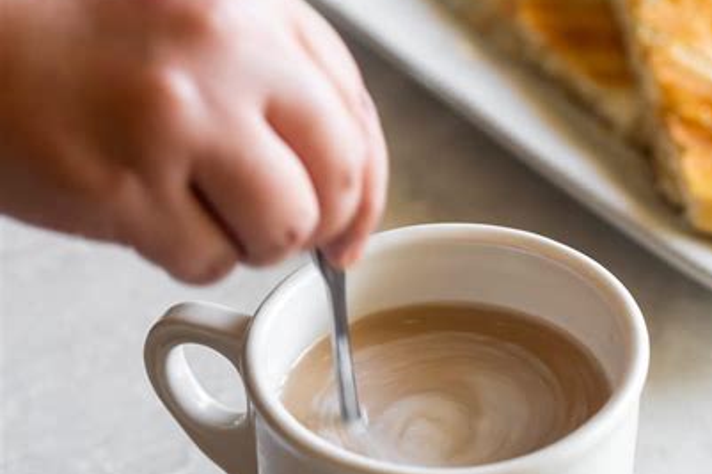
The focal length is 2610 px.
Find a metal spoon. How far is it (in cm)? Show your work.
Pixel: (340, 339)
Edges: (318, 249), (354, 421)
Apparent size = √((354 − 318)² + (421 − 249)²) = 176 px
True size ≈ 3.9 cm
Distance = focal length × true size ÷ apparent size = 2610 × 3.9 ÷ 176 = 57.8 cm
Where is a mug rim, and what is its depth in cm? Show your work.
Pixel: (480, 471)
Edges: (249, 396), (647, 339)
Apparent size = √((647 − 249)² + (396 − 339)²) = 402 px
True size ≈ 8.5 cm
Distance = focal length × true size ÷ apparent size = 2610 × 8.5 ÷ 402 = 55.2 cm
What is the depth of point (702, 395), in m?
0.703
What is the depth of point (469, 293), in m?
0.611
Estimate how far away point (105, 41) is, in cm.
49.6
